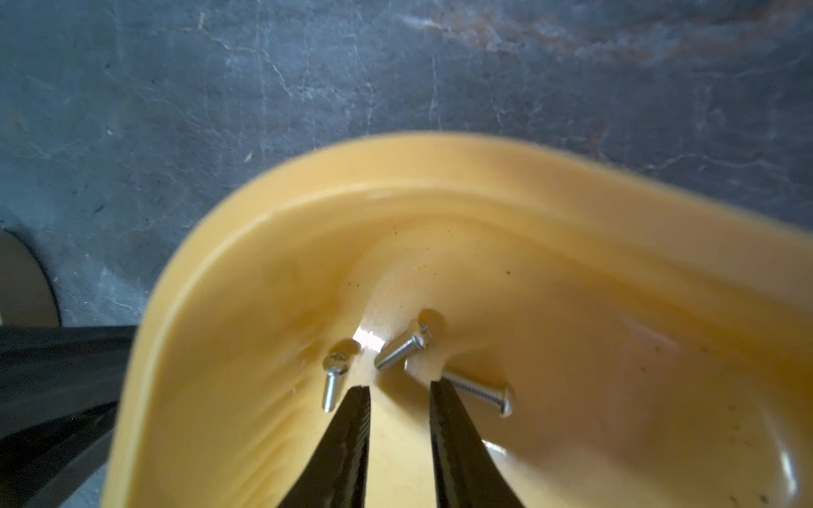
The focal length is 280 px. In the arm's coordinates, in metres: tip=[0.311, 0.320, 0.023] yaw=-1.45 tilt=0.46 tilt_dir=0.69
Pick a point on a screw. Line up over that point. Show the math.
Screw: pixel (413, 341)
Spot straight below the gripper: (408, 392)
Error right in the picture ~ 0.002 m
Error up in the picture ~ 0.019 m
Picture right, in the arm's axes = (cos(yaw), sin(yaw)) = (cos(-1.45), sin(-1.45)) = (0.121, -0.993)
Picture up, in the arm's axes = (-sin(yaw), cos(yaw)) = (0.993, 0.121)
Move = error right * picture right + error up * picture up = 0.002 * (0.121, -0.993) + 0.019 * (0.993, 0.121) = (0.019, 0.000) m
Goal = tip + move = (0.311, 0.320) + (0.019, 0.000) = (0.330, 0.320) m
Length of the move = sqrt(0.019**2 + 0.000**2) = 0.019 m
Lined up before the move (within 0.02 m)? 0.019 < 0.02, so yes
